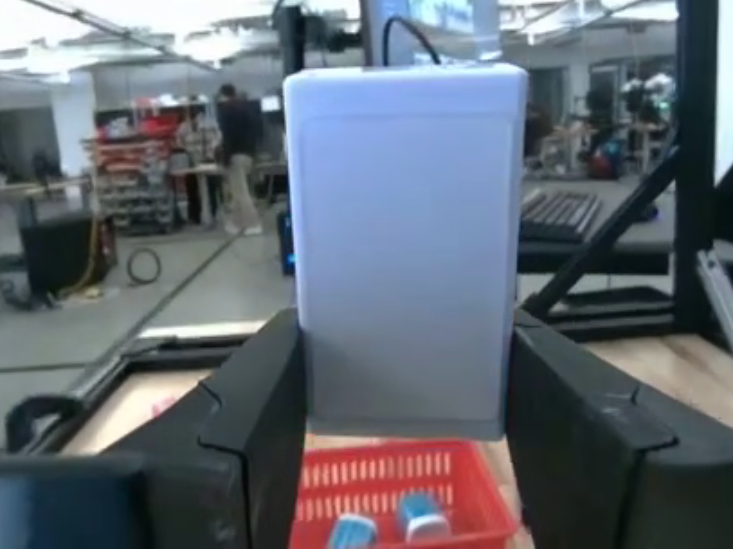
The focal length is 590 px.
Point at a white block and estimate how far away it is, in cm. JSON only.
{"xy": [406, 135], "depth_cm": 8.7}
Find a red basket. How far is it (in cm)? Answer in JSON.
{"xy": [357, 479], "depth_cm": 43.4}
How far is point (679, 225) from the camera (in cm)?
72.8
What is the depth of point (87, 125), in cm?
489.4
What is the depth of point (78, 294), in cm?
410.6
